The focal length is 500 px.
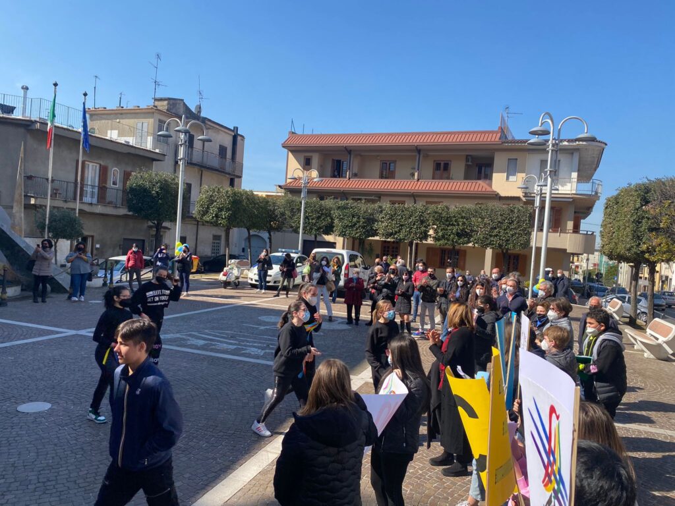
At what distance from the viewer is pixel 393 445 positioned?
3.52 metres

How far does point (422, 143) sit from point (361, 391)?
29809mm

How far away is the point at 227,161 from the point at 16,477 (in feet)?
126

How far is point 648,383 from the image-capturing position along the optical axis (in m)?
9.20

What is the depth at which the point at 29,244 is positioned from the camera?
16.3 meters

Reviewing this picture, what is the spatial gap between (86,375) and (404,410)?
5573 millimetres

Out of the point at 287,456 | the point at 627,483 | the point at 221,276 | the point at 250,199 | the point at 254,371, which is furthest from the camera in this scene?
the point at 250,199

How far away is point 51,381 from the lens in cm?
685

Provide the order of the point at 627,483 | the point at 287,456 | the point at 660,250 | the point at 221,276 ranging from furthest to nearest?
the point at 221,276 → the point at 660,250 → the point at 287,456 → the point at 627,483

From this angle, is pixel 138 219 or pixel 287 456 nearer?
pixel 287 456

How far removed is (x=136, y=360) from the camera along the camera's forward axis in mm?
3215

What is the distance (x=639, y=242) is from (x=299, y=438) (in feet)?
58.9

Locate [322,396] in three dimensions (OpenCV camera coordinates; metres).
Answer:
(-0.09, 0.81, 2.82)

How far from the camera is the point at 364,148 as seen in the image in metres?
37.0

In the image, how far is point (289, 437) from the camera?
2633 millimetres

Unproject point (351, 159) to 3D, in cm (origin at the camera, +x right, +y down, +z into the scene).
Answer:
(103, -716, 3800)

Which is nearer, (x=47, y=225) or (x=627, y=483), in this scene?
(x=627, y=483)

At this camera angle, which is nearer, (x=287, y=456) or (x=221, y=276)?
(x=287, y=456)

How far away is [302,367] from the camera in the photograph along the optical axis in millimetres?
5262

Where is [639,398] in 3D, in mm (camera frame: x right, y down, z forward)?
(4929, 2381, 8125)

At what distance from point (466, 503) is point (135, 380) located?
2871 millimetres

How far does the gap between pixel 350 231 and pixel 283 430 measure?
26.0m

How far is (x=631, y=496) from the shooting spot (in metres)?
1.70
